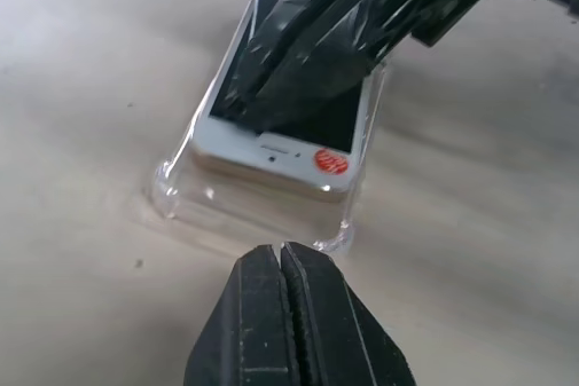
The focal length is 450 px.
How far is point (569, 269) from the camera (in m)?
0.141
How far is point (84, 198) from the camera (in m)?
0.132
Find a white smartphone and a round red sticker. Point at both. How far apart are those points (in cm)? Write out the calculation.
White smartphone: pixel (300, 149), depth ≈ 14.1 cm
Round red sticker: pixel (329, 163), depth ≈ 13.9 cm
Gap across the image ≈ 1.0 cm
Depth gap = 14.1 - 13.9 = 0.2 cm
Distance = sqrt(gap across the image^2 + depth gap^2) = sqrt(1.0^2 + 0.2^2) = 1.0 cm
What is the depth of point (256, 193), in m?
0.140
